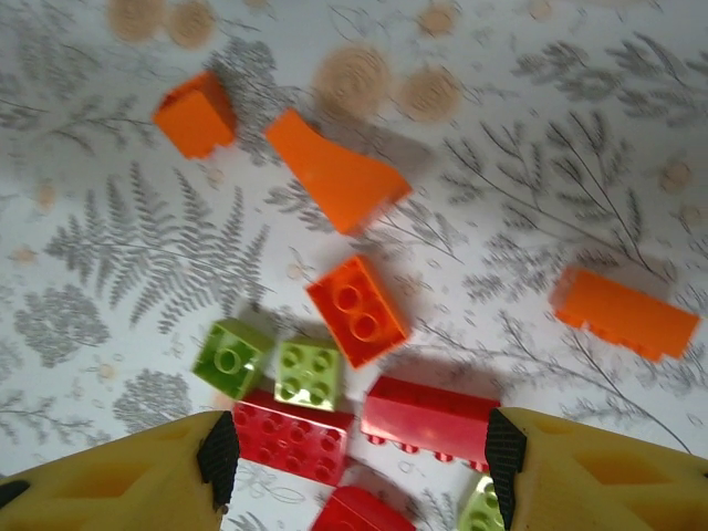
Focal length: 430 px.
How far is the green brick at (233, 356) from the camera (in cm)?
22.4
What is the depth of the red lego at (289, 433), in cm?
22.2
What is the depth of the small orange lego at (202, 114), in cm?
23.0
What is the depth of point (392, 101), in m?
0.22
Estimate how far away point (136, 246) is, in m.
0.26
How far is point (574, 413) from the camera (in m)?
0.21
